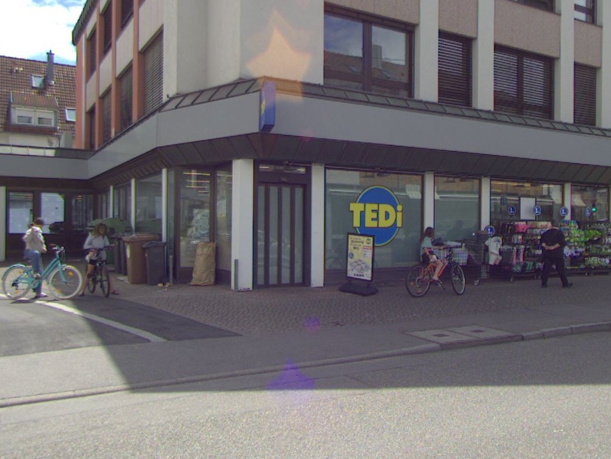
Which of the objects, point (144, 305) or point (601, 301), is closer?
point (144, 305)

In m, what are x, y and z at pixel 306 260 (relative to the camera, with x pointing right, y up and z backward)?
(0.02, -0.62, -11.90)

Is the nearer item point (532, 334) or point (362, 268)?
point (532, 334)

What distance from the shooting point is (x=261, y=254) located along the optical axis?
455 inches

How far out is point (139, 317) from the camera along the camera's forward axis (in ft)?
27.3

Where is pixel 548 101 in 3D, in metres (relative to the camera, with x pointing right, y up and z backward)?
(7.00, 3.56, -16.17)

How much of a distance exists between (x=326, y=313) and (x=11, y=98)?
109ft

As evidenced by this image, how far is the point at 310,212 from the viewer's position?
1200cm

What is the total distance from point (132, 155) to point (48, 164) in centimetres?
723

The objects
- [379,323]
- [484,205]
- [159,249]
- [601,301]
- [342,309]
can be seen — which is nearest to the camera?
[379,323]

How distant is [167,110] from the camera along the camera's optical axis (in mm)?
11864

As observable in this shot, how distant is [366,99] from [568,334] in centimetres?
576

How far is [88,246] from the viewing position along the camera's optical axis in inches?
416

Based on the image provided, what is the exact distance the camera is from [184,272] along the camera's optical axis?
12.5 m

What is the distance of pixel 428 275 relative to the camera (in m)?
11.3

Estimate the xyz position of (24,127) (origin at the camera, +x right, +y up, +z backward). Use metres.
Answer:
(-17.61, 6.11, -35.26)

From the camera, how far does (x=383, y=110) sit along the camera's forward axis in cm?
1157

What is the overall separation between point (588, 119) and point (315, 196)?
10.00 m

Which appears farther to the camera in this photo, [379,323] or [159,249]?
[159,249]

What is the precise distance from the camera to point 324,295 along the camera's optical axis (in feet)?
35.2

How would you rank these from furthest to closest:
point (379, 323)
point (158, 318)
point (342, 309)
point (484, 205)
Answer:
1. point (484, 205)
2. point (342, 309)
3. point (379, 323)
4. point (158, 318)

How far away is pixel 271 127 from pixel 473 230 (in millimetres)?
6423

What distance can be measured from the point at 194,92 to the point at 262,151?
213 cm
